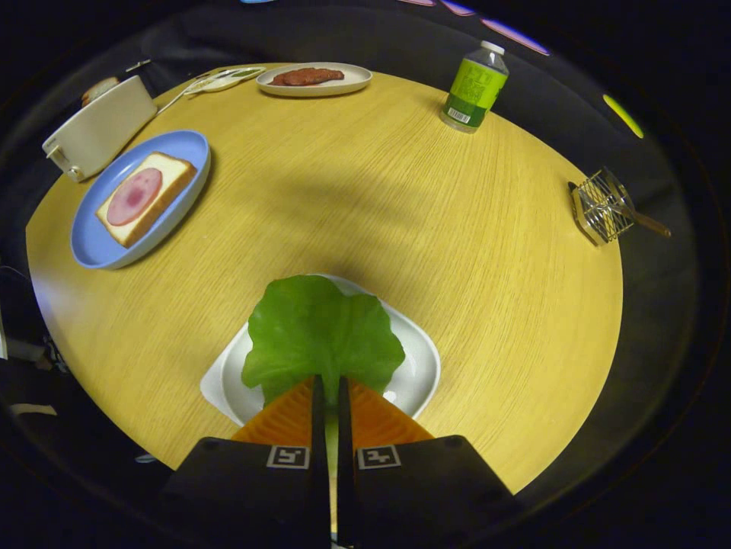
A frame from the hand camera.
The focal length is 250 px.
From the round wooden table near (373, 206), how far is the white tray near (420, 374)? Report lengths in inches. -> 7 inches
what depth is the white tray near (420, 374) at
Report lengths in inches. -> 7 inches
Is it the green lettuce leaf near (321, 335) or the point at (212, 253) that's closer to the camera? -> the green lettuce leaf near (321, 335)
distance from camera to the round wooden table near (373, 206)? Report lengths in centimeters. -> 22 centimeters
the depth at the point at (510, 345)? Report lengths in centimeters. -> 19 centimeters
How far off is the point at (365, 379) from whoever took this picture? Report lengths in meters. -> 0.14 meters
